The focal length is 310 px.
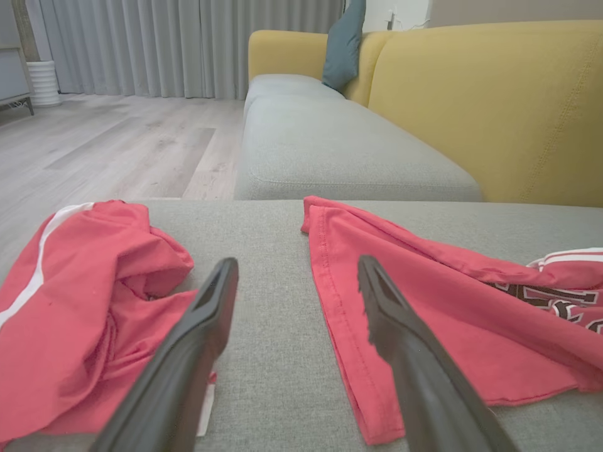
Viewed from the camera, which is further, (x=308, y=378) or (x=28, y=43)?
(x=28, y=43)

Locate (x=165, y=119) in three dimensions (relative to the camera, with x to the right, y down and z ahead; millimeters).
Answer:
(-1097, -861, 2479)

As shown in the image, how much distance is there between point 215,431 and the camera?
0.580 ft

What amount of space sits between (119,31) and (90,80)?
616 millimetres

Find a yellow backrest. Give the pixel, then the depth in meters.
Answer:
(522, 107), 0.655 meters

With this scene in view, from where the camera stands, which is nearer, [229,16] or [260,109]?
[260,109]

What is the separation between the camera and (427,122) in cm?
101.6

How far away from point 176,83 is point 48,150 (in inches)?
81.80

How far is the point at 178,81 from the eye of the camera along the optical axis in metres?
3.414

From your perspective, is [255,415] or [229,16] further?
[229,16]

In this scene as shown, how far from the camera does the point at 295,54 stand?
8.427 feet

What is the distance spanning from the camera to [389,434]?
0.581ft

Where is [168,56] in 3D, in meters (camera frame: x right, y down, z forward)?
(-1.421, -1.814, 3.273)

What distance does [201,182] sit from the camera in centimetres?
142.4

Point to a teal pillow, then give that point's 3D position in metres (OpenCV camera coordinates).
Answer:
[343,44], at (0.240, -1.030, 1.766)

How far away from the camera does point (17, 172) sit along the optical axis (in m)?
1.403

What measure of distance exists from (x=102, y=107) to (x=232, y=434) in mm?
3385

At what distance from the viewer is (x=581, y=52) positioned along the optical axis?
559 mm

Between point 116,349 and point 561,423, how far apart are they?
0.300 m
